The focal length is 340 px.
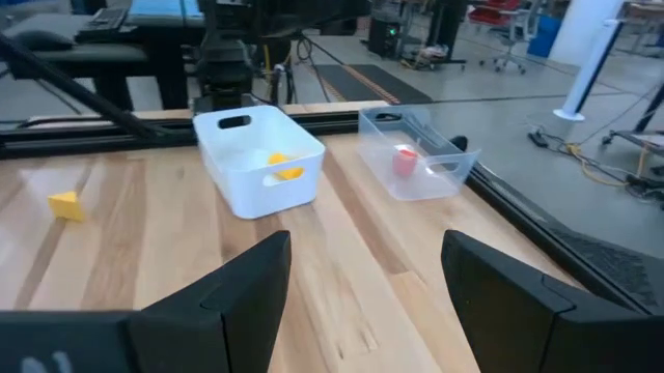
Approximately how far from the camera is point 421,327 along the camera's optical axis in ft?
1.097

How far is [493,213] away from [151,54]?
2.934ft

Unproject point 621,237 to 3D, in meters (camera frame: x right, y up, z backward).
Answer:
(1.597, -0.271, -1.855)

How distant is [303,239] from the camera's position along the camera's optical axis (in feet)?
1.401

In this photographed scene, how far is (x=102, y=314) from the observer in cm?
3.6

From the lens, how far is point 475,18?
16.113 feet

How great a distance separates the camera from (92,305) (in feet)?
1.067

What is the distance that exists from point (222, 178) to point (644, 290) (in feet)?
3.101

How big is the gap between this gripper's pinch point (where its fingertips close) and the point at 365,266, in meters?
0.299

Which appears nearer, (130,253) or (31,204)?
(130,253)

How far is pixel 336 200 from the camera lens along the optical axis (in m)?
0.504

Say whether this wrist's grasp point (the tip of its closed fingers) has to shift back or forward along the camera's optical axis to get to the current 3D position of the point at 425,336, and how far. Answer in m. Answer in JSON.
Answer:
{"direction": "forward", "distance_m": 0.218}

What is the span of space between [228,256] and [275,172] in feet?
0.381

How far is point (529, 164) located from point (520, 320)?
2.837 m

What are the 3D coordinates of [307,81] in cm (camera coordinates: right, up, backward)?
(-30.0, 111.7, -345.4)

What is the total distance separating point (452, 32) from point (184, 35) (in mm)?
4351

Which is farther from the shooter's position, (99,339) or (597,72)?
(597,72)

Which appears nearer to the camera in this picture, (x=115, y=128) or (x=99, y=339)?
(x=99, y=339)

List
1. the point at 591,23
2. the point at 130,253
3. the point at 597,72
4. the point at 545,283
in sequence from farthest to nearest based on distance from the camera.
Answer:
the point at 591,23
the point at 597,72
the point at 130,253
the point at 545,283

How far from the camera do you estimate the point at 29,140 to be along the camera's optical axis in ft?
1.802

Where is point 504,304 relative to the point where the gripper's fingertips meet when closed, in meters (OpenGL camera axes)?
(0.027, -0.007, 0.034)

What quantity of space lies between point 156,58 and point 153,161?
46.9 centimetres

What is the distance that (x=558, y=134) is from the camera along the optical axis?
3.031 m

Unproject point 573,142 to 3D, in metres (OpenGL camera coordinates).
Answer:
(2.071, 0.412, -2.906)

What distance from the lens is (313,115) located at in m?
0.727

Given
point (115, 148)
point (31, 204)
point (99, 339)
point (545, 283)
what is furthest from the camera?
point (115, 148)

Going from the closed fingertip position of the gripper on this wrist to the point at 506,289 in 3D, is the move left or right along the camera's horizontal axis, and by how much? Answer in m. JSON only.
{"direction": "right", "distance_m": 0.027}
